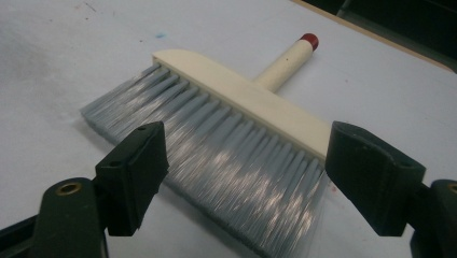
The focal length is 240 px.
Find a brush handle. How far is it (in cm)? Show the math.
Position in the image: (288, 62)
Edge pixels: (281, 56), (296, 70)
Size in pixels = √((296 − 281)² + (70 − 56)²) = 21 px
Physical size ≈ 2.1 cm
Depth = focal length × physical size ÷ size in pixels = 240 × 2.1 ÷ 21 = 24.0 cm
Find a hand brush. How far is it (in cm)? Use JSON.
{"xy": [246, 142], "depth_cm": 15.1}
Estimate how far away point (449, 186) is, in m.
0.062
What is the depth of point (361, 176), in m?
0.079
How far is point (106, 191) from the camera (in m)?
0.066
